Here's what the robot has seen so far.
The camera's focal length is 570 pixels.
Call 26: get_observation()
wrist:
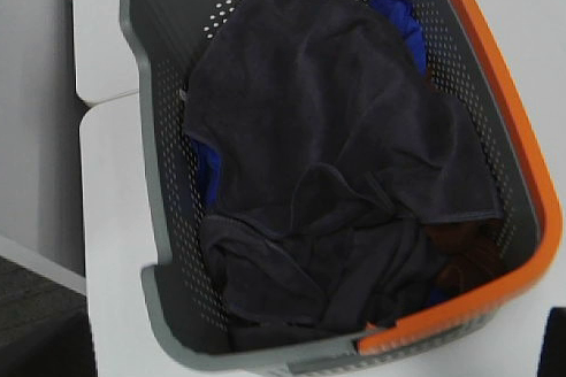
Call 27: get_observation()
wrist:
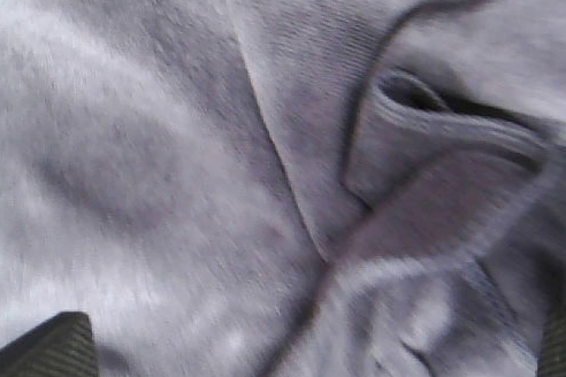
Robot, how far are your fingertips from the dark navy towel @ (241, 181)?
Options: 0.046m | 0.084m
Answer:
0.084m
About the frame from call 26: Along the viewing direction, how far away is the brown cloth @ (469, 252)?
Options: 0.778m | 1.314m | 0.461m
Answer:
0.461m
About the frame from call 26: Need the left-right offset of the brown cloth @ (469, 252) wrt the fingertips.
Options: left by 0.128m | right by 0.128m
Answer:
right by 0.128m
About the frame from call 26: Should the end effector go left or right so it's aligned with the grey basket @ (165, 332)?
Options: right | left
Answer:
left
